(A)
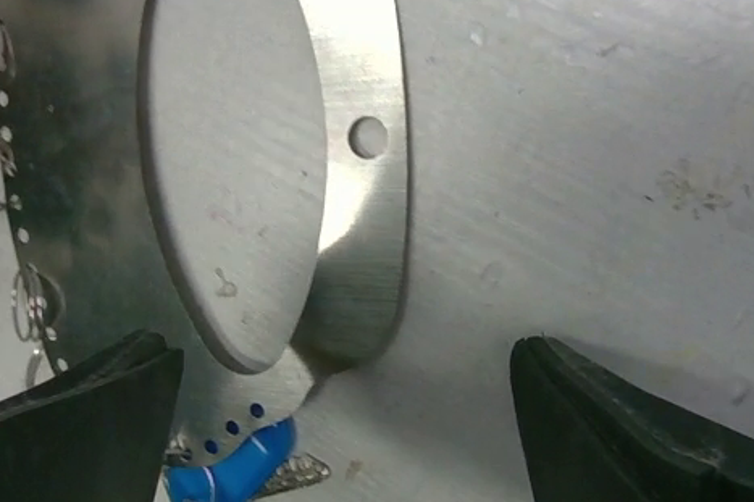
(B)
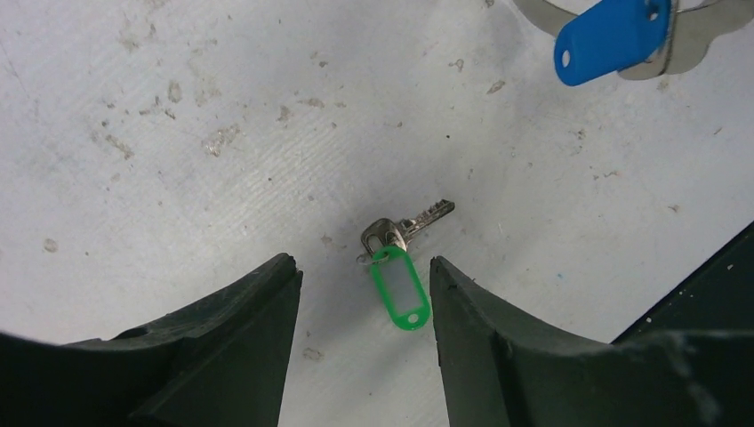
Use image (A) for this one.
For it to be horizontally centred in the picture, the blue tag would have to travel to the right.
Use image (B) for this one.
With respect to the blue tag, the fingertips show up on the left side of the frame.
